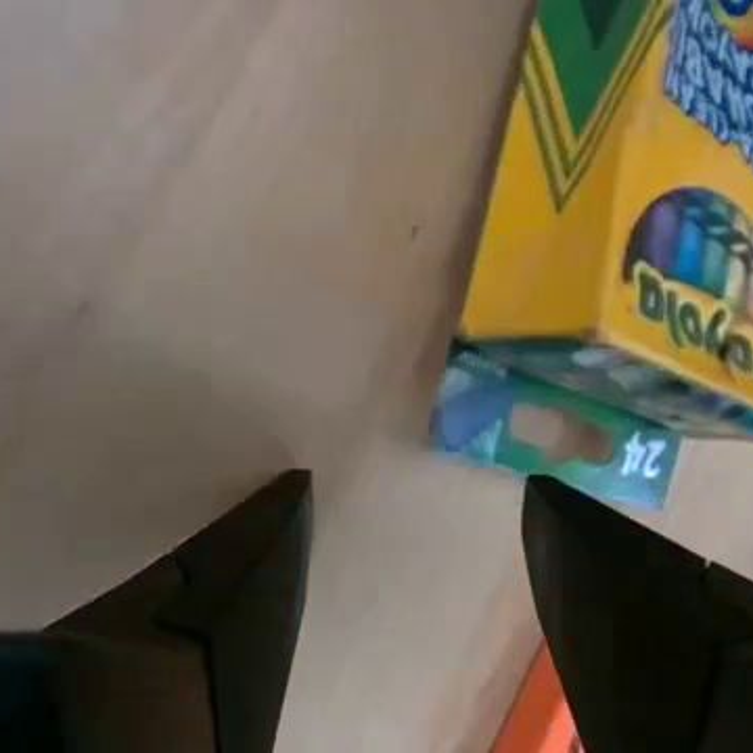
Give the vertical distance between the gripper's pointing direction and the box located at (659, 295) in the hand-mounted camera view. Up: 3.3 cm
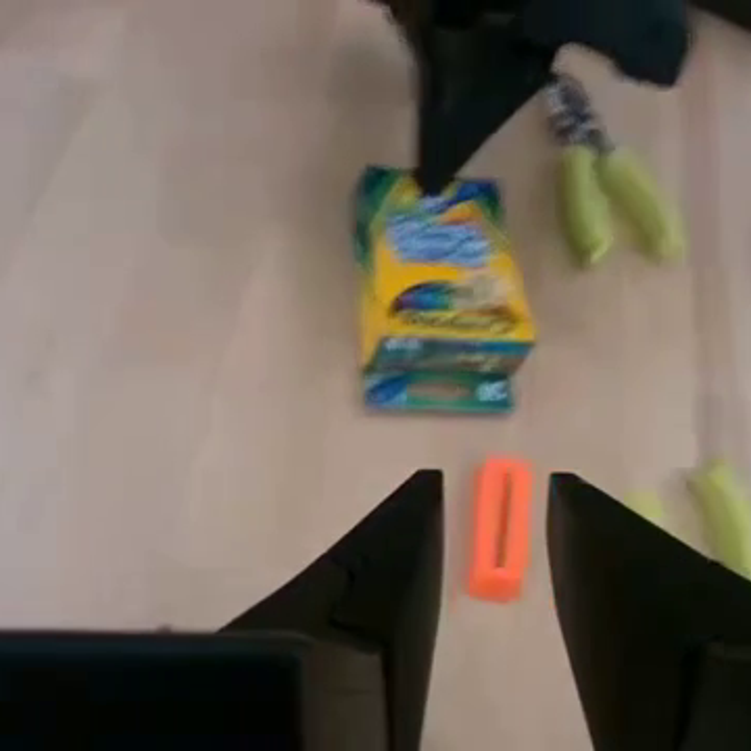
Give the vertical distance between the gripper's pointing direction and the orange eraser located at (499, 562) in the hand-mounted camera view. Down: 10.9 cm
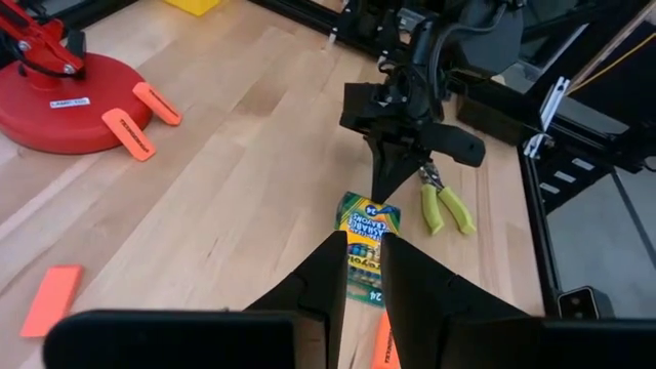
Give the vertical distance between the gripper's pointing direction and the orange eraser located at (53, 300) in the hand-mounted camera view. Down: 11.4 cm
